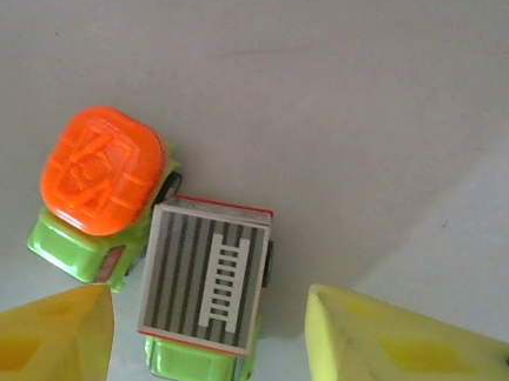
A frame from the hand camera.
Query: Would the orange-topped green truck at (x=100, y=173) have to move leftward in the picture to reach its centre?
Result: No.
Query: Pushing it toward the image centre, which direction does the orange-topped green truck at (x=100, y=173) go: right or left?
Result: Right.
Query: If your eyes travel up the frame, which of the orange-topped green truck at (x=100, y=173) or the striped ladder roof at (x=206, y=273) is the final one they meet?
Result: The orange-topped green truck.
